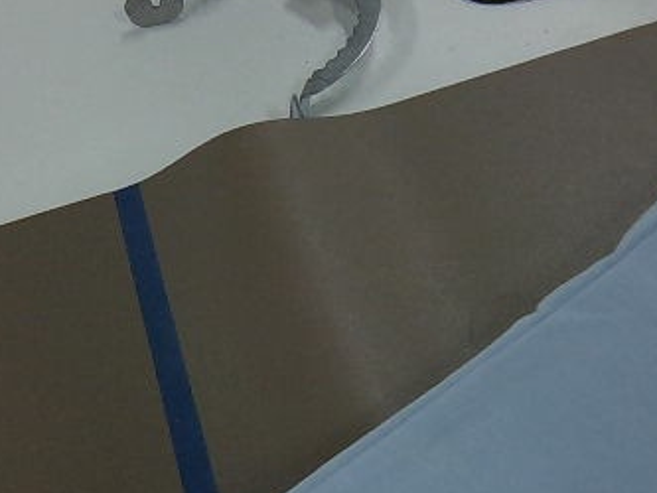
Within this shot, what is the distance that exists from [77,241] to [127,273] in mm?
26

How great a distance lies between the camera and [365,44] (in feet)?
1.696

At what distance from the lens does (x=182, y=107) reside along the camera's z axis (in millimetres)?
526

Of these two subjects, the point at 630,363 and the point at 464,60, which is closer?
the point at 630,363

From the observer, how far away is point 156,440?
0.926 feet

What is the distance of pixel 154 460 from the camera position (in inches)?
10.95

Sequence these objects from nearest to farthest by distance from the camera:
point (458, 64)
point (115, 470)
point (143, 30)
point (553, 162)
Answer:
point (115, 470), point (553, 162), point (458, 64), point (143, 30)

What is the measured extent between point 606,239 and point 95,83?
13.45 inches

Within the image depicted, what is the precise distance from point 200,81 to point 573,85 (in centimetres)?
24.9

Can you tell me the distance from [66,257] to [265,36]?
26.2 cm

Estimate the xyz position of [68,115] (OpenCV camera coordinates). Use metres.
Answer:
(-0.150, -0.075, 0.533)

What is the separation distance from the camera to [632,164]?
329 millimetres

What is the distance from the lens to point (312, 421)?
11.05 inches

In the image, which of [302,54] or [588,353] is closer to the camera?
[588,353]

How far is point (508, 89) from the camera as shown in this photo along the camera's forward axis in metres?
0.356

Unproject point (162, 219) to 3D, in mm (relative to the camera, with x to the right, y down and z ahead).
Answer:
(-60, -10, 335)

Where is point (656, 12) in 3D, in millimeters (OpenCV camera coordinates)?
(184, -131, 536)

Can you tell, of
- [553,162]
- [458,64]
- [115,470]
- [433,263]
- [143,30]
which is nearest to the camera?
[115,470]

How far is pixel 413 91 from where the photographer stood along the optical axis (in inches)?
20.45

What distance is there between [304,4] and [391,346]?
0.325 metres

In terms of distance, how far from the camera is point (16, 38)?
579 millimetres

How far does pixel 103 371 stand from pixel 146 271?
4.1 centimetres

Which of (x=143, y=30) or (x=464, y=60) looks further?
(x=143, y=30)
